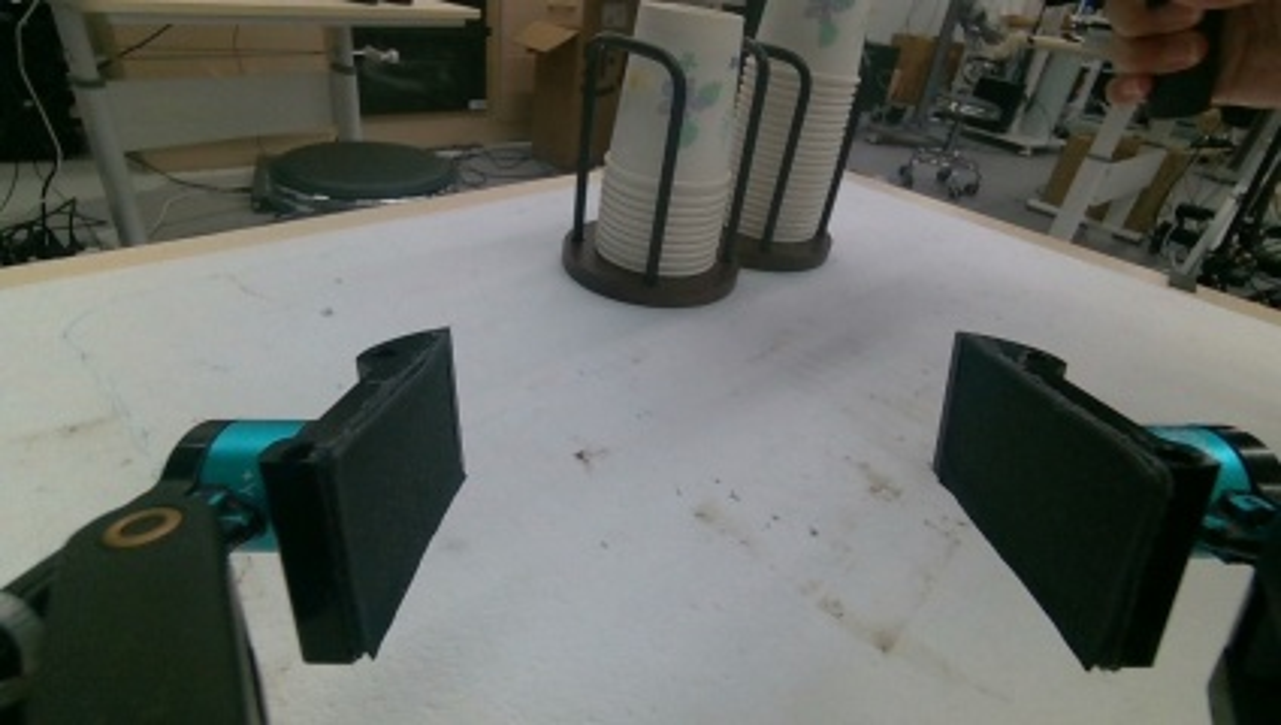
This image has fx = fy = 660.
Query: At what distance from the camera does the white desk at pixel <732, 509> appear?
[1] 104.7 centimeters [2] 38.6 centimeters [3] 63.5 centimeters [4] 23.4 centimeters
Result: 4
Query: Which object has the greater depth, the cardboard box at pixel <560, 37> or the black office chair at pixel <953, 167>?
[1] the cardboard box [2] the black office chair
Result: 2
